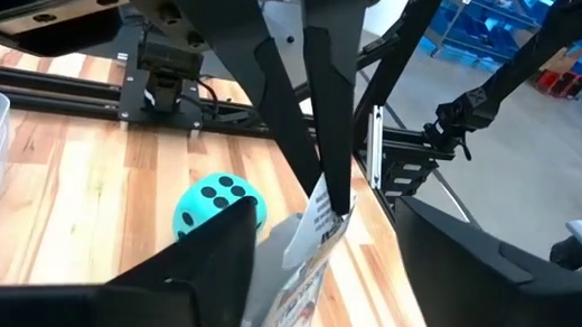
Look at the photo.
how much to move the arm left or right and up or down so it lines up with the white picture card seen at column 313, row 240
left by 0.6 cm, down by 0.3 cm
